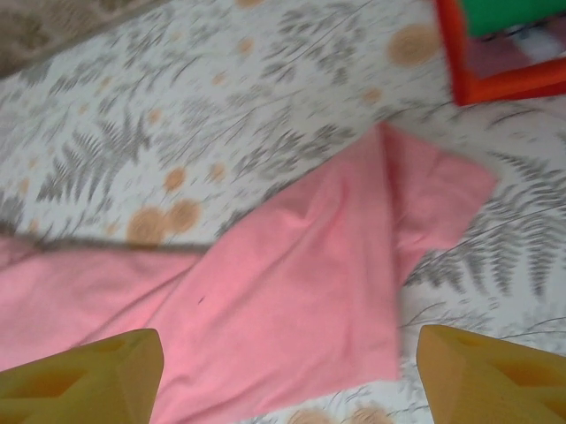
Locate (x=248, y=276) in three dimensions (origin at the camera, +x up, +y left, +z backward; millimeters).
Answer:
(-49, 28, -262)

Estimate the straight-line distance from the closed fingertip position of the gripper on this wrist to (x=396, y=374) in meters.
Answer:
0.15

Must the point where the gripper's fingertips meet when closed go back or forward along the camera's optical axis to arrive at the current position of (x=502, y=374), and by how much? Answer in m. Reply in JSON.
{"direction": "back", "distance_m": 0.026}

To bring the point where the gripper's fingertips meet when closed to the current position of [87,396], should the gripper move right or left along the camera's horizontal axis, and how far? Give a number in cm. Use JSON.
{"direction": "left", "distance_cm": 3.7}

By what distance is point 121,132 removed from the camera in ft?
1.19

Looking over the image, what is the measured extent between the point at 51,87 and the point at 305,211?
38.7 cm

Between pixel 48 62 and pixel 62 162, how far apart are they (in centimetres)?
16.2

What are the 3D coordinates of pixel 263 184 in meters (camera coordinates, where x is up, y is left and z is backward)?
(0.023, 0.019, -0.291)

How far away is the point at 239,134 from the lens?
31.2cm

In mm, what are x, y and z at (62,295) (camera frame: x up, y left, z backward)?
(-76, 202, -309)

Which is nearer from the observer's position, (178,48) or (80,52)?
(178,48)

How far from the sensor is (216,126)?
32.4 centimetres

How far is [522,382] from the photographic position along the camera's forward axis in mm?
72

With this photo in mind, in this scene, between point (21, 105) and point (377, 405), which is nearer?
point (377, 405)

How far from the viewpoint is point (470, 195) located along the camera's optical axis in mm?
234

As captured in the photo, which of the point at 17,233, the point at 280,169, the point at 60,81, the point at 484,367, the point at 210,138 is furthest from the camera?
the point at 60,81

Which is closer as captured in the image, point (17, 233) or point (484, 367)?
point (484, 367)

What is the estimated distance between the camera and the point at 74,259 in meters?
0.31

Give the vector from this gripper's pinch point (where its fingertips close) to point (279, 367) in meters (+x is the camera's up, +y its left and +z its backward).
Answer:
(-0.076, 0.006, -0.154)

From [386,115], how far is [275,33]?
143 millimetres

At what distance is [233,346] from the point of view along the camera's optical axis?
26.0 centimetres

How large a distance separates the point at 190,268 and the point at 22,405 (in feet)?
0.75

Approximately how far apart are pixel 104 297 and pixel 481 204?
1.018 ft

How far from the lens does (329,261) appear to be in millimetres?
251

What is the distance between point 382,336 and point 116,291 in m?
0.23

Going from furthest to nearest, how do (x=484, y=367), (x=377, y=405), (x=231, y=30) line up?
(x=231, y=30), (x=377, y=405), (x=484, y=367)

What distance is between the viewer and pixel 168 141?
0.34m
